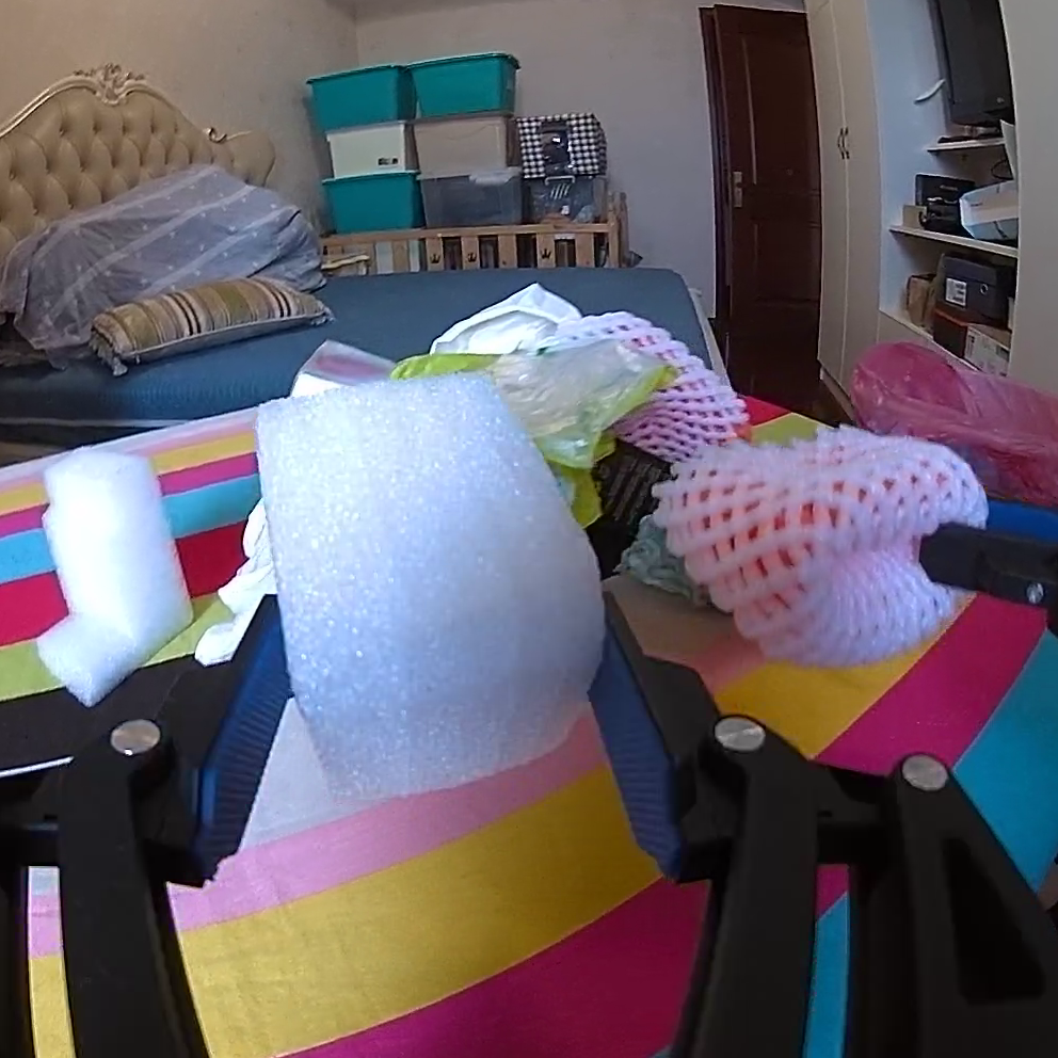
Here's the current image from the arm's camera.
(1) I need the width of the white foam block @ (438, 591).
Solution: about 5.2 cm
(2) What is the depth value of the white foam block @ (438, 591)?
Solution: about 10.0 cm
